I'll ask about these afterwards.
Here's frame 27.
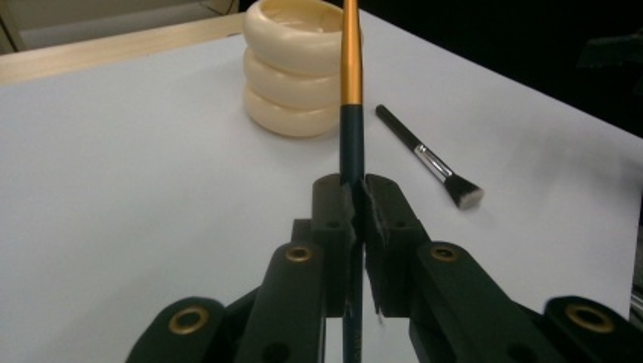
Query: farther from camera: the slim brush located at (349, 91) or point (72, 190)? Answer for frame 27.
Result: point (72, 190)
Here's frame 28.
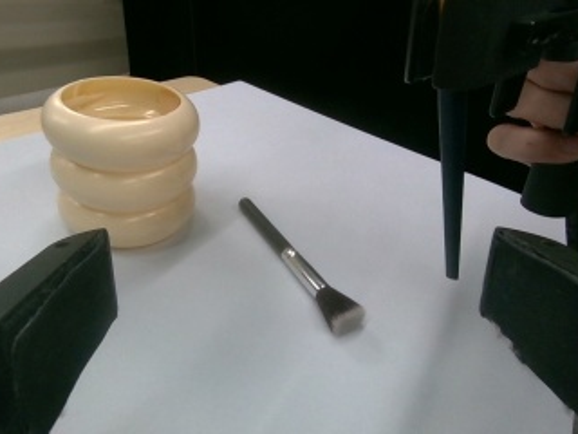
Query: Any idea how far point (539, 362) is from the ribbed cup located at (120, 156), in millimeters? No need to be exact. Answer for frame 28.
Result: They're about 224 millimetres apart.
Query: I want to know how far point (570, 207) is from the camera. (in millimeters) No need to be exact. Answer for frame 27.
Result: Approximately 310 millimetres.
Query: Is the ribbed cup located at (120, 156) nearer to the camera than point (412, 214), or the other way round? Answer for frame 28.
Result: The ribbed cup located at (120, 156) sits closer.
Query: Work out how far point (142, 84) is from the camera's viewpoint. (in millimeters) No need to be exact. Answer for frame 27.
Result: About 328 millimetres from the camera.
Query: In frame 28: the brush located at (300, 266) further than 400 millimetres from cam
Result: No
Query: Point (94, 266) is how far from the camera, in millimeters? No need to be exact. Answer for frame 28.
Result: About 77 millimetres from the camera.
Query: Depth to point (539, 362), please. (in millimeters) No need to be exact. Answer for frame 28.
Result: It's 81 millimetres away.
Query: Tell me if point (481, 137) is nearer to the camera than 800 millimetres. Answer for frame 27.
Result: Yes
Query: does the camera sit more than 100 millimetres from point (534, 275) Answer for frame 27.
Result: Yes
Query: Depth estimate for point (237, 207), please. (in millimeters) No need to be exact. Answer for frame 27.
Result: It's about 243 millimetres away.
